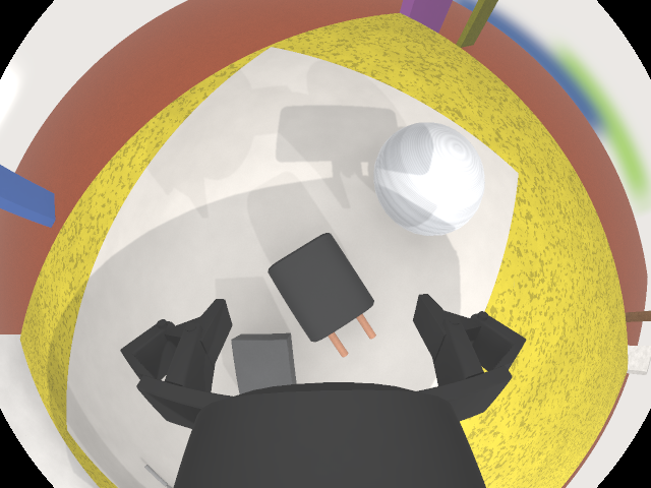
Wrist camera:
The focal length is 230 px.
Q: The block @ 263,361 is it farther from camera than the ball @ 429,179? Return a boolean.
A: True
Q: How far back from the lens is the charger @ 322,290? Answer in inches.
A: Approximately 4.4 in.
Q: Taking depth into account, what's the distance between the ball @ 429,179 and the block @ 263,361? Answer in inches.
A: Just about 4.9 in.
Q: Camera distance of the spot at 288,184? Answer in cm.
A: Somewhere near 15.1 cm.
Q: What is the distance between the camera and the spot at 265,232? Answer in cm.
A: It's roughly 14.4 cm from the lens.
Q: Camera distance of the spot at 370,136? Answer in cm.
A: The depth is 16.2 cm.
